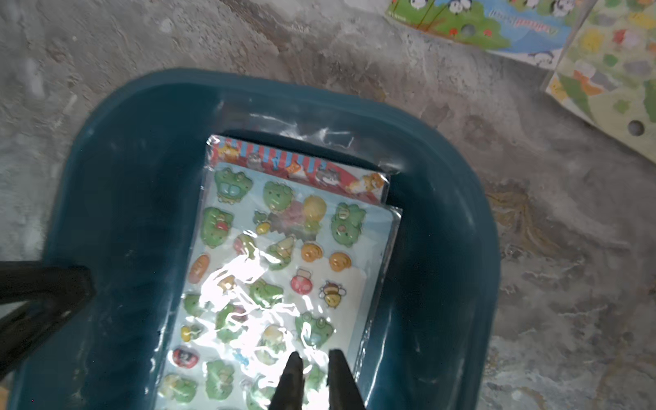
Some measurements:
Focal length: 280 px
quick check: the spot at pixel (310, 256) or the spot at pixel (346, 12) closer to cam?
The spot at pixel (310, 256).
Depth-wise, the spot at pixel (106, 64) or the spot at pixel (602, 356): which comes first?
The spot at pixel (602, 356).
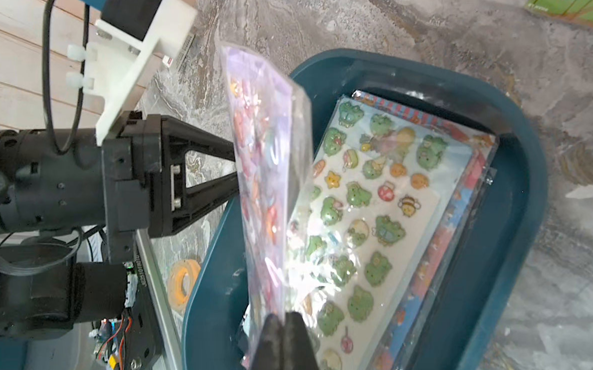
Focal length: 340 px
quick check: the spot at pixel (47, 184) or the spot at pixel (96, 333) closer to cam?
The spot at pixel (47, 184).
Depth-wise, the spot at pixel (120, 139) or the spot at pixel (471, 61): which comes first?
The spot at pixel (120, 139).
